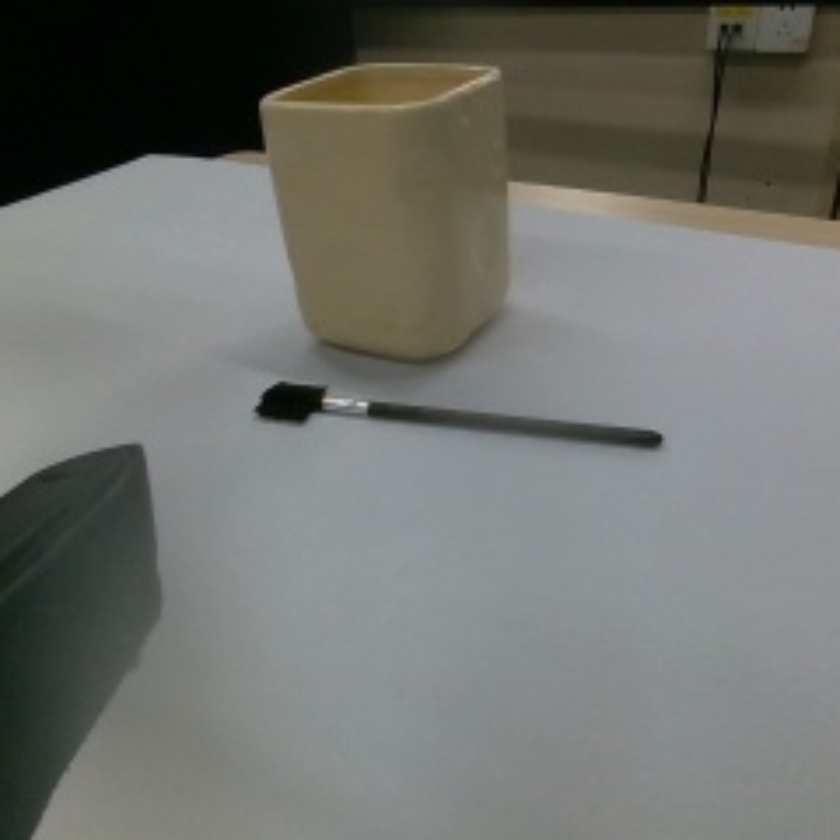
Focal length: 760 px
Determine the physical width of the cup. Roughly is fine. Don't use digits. Ten centimetres
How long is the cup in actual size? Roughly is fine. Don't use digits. Fourteen centimetres
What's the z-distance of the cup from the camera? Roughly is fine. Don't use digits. Twenty-eight centimetres
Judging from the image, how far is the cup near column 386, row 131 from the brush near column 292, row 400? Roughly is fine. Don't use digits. Eleven centimetres
